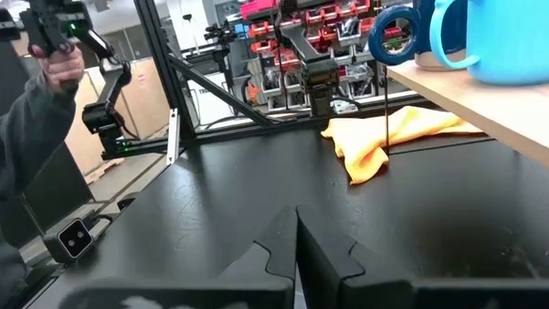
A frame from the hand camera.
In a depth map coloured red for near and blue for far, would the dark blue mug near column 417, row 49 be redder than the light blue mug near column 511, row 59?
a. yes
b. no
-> b
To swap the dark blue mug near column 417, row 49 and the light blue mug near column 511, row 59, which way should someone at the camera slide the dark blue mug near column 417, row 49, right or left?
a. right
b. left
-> a
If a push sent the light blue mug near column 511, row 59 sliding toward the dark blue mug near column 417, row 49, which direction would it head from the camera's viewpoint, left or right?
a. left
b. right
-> a
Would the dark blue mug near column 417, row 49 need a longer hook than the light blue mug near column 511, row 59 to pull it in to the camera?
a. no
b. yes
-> b
